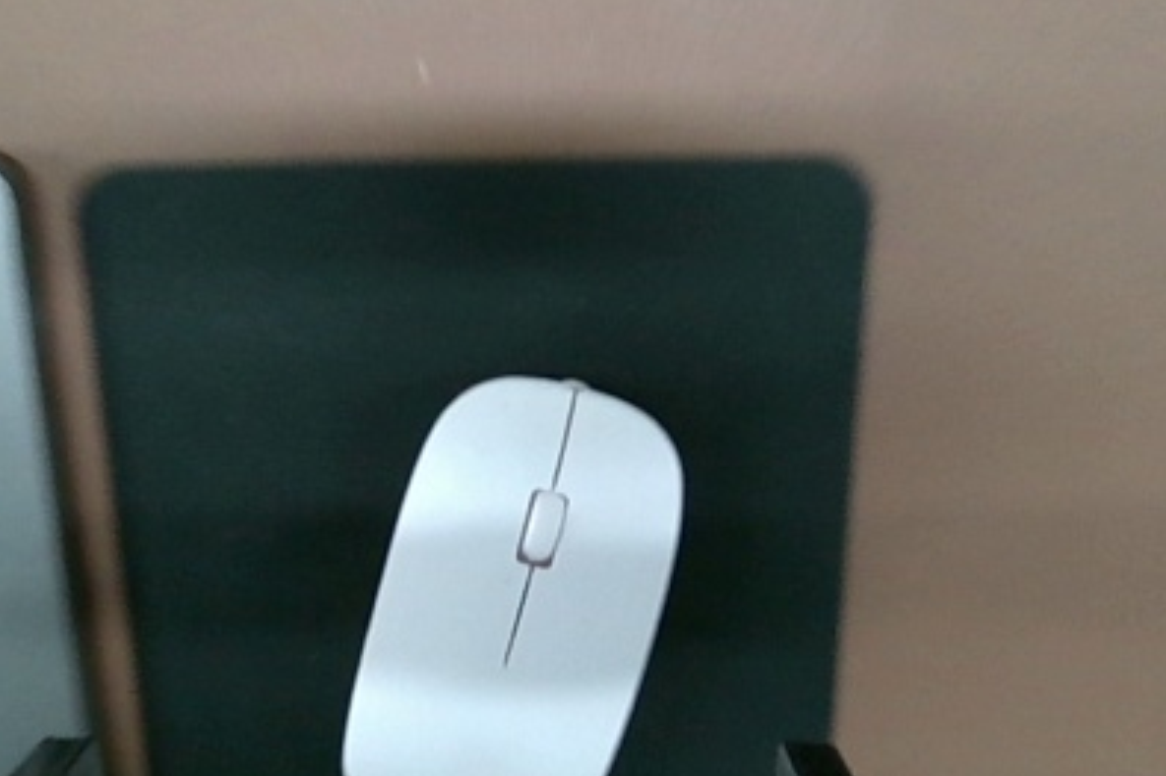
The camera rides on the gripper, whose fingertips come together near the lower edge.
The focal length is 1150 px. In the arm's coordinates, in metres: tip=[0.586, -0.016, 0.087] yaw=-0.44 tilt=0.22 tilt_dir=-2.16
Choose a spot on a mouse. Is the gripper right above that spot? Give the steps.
Mouse: at (512, 606)
Where the gripper would land: (477, 510)
Error right in the picture ≈ 0.007 m
Error up in the picture ≈ -0.022 m
Picture right, in the arm's axes = (cos(yaw), sin(yaw)) = (cos(-0.44), sin(-0.44)) = (0.905, -0.426)
Picture up, in the arm's axes = (-sin(yaw), cos(yaw)) = (0.426, 0.905)
Move = error right × picture right + error up × picture up = 0.007 × (0.905, -0.426) + (-0.022) × (0.426, 0.905) = (-0.003, -0.023) m
Target = tip + move = (0.586, -0.016) + (-0.003, -0.023) = (0.583, -0.039) m
Length of the move = √((-0.003)² + (-0.023)²) = 0.023 m
Lined up (within 0.02 m)? 0.023 ≥ 0.02, so no
